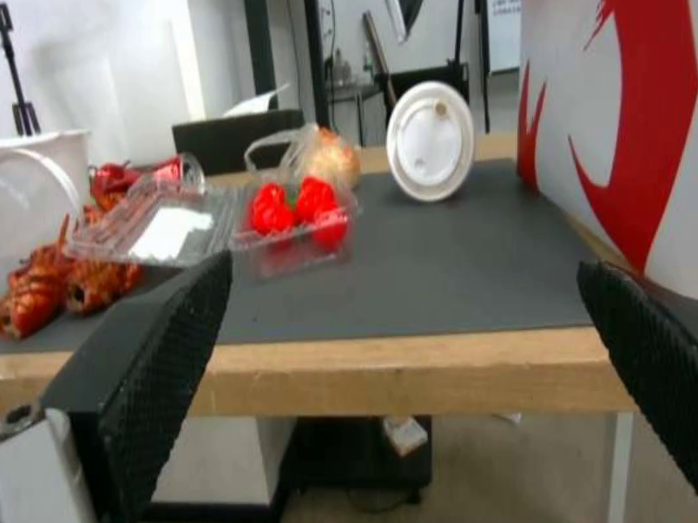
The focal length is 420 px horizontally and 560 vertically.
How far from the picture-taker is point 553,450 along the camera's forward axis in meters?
1.233

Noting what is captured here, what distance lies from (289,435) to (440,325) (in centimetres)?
114.6

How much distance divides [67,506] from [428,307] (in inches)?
7.94

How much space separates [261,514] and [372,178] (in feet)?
2.883

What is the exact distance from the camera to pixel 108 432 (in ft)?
0.240

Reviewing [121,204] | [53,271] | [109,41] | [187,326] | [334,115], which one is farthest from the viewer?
[334,115]

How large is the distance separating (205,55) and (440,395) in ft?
2.849

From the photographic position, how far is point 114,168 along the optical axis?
1.999 ft

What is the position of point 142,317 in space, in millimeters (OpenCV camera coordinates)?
(-44, 9, 92)

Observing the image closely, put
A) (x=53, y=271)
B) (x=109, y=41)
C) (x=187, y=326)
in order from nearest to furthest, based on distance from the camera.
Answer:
(x=187, y=326) → (x=53, y=271) → (x=109, y=41)

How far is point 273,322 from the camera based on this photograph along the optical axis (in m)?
0.263

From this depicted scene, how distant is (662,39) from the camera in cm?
18.7

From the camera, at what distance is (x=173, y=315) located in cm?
9.4

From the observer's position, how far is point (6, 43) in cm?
84.5

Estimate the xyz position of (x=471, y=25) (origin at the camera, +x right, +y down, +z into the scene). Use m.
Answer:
(0.750, -1.080, 2.496)

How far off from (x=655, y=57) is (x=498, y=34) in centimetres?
239.3

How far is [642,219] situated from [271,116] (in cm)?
65.1

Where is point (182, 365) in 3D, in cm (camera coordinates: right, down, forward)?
(-3.8, 1.8, 9.7)

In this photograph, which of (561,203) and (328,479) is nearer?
(561,203)

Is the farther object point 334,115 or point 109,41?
point 334,115

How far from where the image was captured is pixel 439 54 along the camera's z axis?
2580 mm

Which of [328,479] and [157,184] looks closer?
[157,184]

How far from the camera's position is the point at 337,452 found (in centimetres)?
125.3
